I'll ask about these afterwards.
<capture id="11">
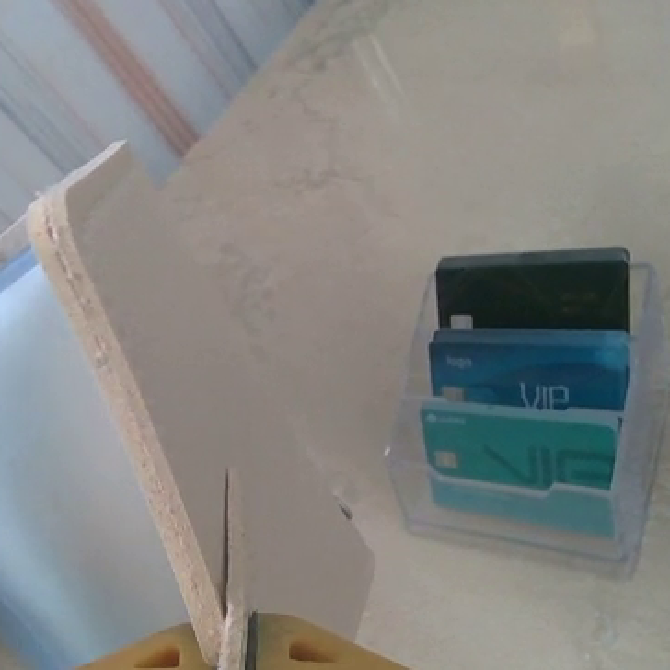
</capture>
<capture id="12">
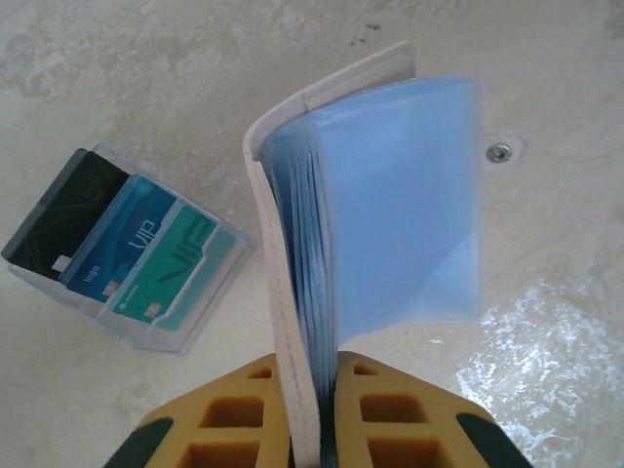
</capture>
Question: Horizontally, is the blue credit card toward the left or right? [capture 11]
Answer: Right

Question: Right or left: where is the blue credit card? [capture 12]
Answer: Left

